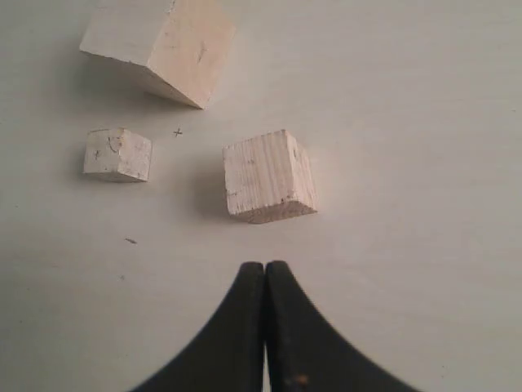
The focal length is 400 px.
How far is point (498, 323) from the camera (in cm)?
23.9
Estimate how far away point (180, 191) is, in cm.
35.6
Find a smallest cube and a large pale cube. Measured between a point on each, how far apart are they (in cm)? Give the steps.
Smallest cube: at (118, 154), depth ≈ 34.4 cm
Large pale cube: at (269, 183), depth ≈ 26.7 cm
Offset in the image plane ≈ 12.9 cm
Depth offset = 34.4 − 26.7 = 7.7 cm
Straight-line distance = √(offset in the image plane² + depth offset²) = √(12.9² + 7.7²) = 15.0 cm
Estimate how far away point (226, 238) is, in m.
0.327
